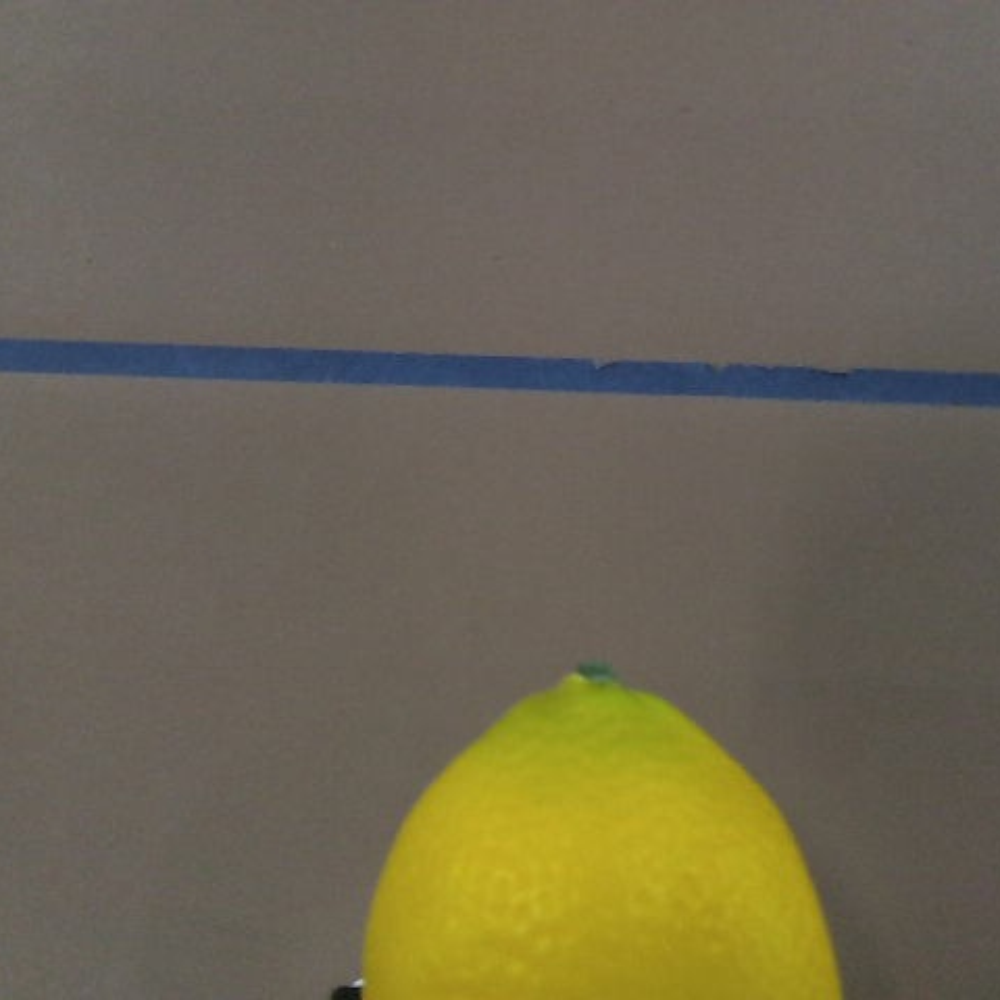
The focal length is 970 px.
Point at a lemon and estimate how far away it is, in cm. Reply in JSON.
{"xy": [557, 911], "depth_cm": 15.0}
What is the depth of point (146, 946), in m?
0.254
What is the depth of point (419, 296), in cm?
27.7
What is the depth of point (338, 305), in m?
0.277
